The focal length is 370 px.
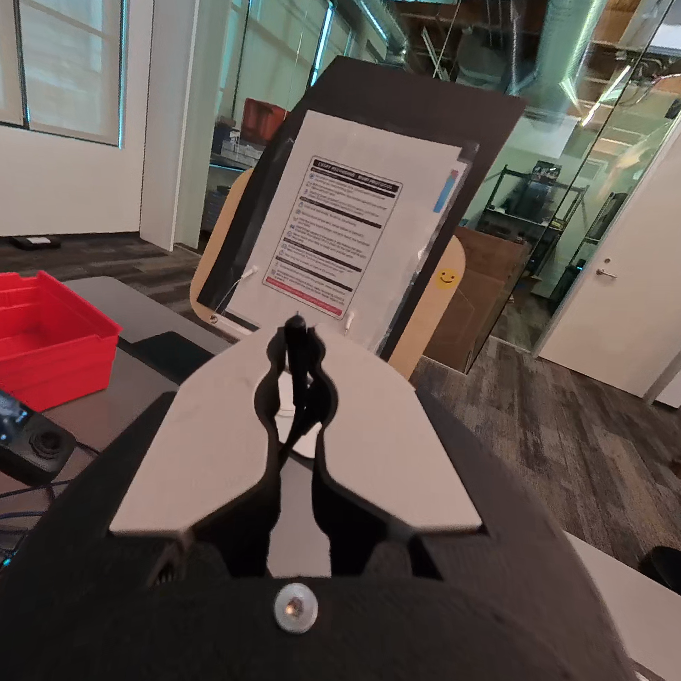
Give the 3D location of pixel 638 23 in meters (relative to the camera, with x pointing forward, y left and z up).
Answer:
(2.906, -2.029, 2.208)

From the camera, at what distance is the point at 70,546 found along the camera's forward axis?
2.19 inches

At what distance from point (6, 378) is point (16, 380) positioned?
0.045ft

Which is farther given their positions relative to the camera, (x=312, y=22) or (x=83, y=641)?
(x=312, y=22)

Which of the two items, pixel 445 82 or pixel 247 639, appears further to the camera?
pixel 445 82

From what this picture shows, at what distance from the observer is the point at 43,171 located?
2470 mm

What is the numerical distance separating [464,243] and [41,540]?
2.79 meters

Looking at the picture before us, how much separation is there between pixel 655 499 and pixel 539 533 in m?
2.80

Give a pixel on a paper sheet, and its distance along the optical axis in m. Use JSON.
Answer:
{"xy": [337, 219], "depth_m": 0.477}

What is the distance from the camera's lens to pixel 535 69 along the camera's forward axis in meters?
5.30

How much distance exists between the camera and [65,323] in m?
0.52

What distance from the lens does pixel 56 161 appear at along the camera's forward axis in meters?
2.52

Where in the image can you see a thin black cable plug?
(297, 355)

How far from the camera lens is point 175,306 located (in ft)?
7.79

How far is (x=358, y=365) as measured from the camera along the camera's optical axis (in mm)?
106

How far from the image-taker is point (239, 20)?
3.62 metres

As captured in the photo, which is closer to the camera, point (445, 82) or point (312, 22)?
point (445, 82)

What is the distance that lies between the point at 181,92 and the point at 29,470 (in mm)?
3489

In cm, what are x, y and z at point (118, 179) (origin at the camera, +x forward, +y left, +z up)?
(300.5, 193.3, 137.5)
